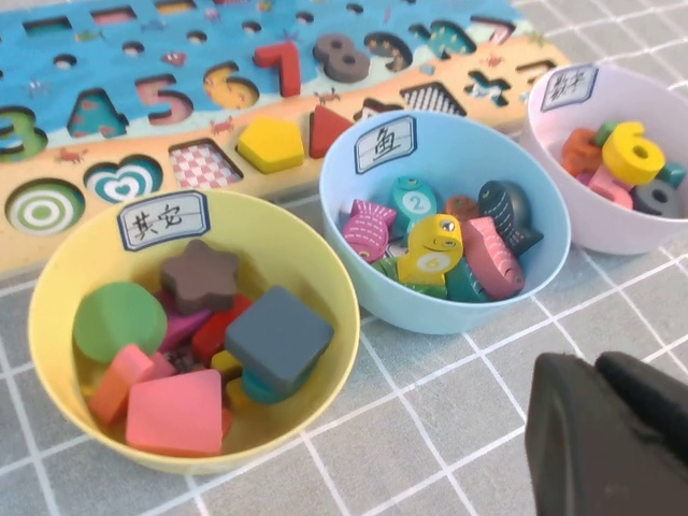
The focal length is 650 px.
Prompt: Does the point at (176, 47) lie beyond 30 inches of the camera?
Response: No.

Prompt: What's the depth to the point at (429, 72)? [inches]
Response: 17.6 inches.

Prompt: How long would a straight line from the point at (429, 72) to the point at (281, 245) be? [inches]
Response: 8.4 inches.

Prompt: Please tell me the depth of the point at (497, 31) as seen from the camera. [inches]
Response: 19.4 inches.

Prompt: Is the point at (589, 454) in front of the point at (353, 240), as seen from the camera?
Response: Yes.

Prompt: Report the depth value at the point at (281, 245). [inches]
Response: 11.5 inches.

